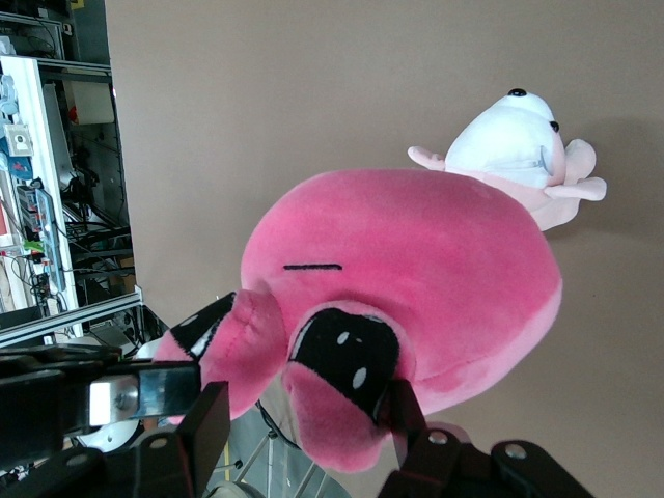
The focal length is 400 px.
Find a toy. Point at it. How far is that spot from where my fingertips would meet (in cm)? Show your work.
Where the fingertips would meet: at (308, 396), depth ~ 16.4 cm
Toy: at (416, 275), depth ~ 14.5 cm
Forward = object depth - fingertip depth = 14.5 - 16.4 = -1.9 cm
Right of the fingertips ~ 4.0 cm
Down from the fingertips ~ -5.1 cm
Distance = sqrt(forward**2 + right**2 + down**2) = sqrt((-1.9)**2 + 4.0**2 + (-5.1)**2) = 6.8 cm
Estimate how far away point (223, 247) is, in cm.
100.2
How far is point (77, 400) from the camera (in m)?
0.14
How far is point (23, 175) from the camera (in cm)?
234.9
